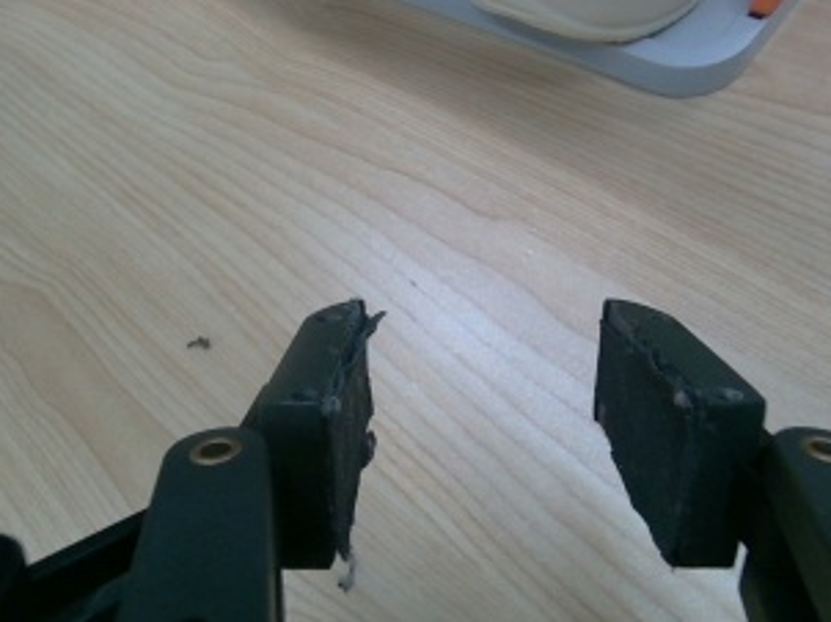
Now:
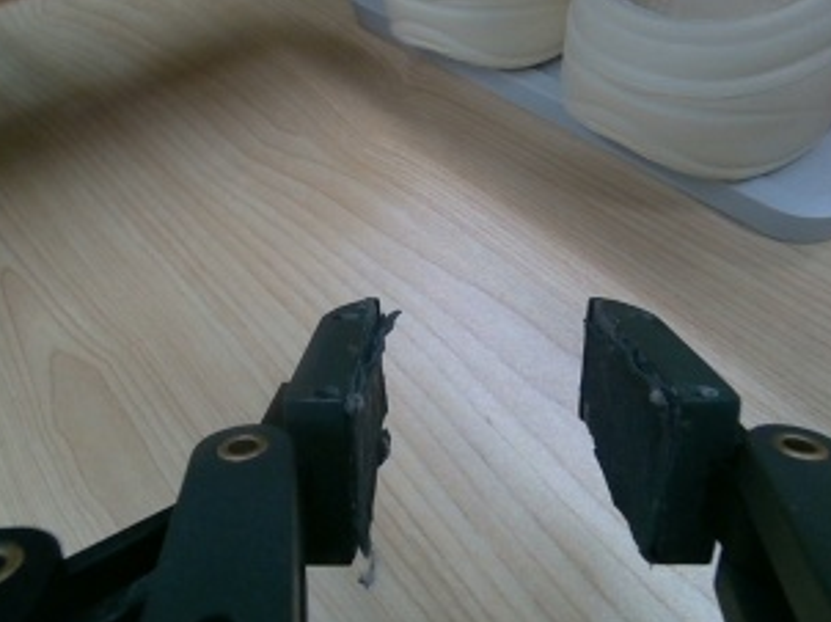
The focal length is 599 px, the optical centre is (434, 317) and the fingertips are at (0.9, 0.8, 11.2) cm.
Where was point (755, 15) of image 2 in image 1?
out of view
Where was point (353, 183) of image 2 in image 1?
[277, 97]
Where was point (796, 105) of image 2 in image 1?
out of view
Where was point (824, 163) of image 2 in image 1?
[703, 20]
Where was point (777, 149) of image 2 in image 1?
[664, 5]
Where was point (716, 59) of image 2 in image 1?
out of view
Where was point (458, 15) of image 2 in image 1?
out of view
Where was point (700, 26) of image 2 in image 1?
out of view
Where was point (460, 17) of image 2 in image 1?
out of view
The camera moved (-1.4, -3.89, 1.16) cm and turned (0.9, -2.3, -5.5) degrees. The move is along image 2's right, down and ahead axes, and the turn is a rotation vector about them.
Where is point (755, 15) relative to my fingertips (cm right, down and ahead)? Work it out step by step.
Match in image 1: out of view, so can't triangulate
Depth ~ 14.6 cm
Right of the camera ~ 7.9 cm
Down from the camera ~ -7.5 cm
Offset = (right, down, depth) - fingertips = (7.9, -7.5, 14.6) - (0.9, 0.8, 11.2) = (7.0, -8.3, 3.4) cm
Would the fingertips close on that exact spot? no
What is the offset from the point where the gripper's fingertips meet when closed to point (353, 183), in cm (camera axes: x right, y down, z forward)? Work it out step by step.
Match in image 1: (277, 97)
Lens distortion: small
Without the rotation = (277, 97) rotated by (-0.9, 2.3, 5.5) degrees = (324, 97)
Disparity in y = 97 - 183 = -86 px
Pixels from centre = 97 - 317 = -220 px
Depth = (focal length * move down - pixels from centre * move ahead) / disparity = (599 * (-3.89) - (-220) * 1.16) / (-86) = (-2330.11 - (-255.2)) / (-86) = -2074.91 / (-86) = 24.1 cm
Right of the camera = (x - centre x) * depth / focal length = (353 - 434) * 24.1 / 599 = -3.3 cm
Down from the camera = (y - centre y) * depth / focal length = (183 - 317) * 24.1 / 599 = -5.4 cm
Offset = (right, down, depth) - fingertips = (-3.3, -5.4, 24.1) - (0.9, 0.8, 11.2) = (-4.2, -6.2, 12.9) cm
Would the fingertips close on that exact spot? no
